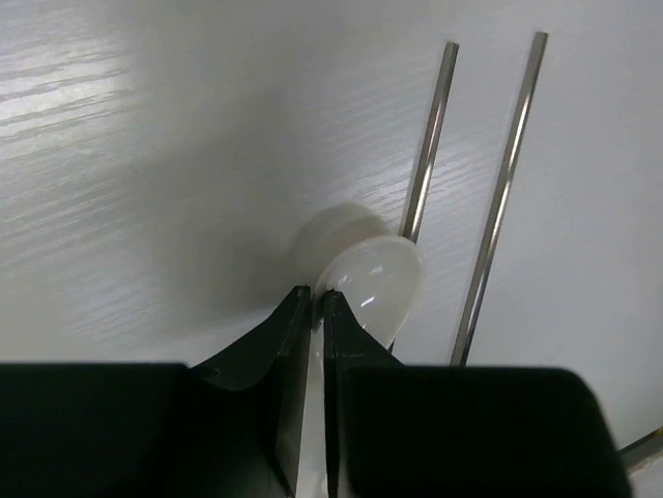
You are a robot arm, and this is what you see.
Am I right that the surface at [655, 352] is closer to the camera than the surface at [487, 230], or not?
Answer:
No.
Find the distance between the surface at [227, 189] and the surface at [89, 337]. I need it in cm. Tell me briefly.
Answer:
Going straight from the surface at [227, 189] to the surface at [89, 337] covers 6.7 cm.
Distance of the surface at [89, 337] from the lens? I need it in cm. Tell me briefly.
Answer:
The z-distance from the camera to the surface at [89, 337] is 13.2 cm.
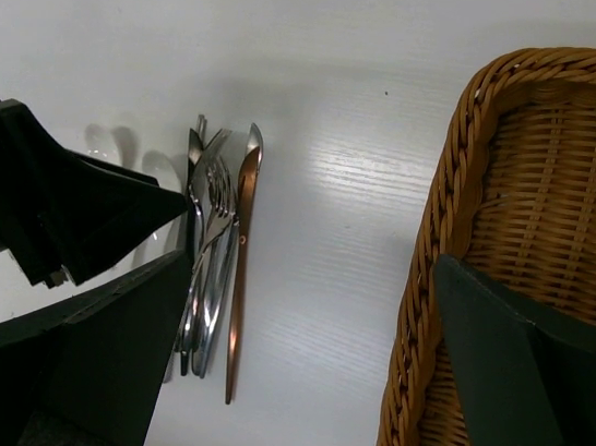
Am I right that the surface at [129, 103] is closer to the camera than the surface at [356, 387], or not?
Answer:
No.
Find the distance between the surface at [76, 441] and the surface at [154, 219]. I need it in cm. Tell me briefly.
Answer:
Going straight from the surface at [76, 441] to the surface at [154, 219] covers 20.0 cm.
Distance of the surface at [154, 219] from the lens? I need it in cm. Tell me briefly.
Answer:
The z-distance from the camera to the surface at [154, 219] is 27.8 cm.
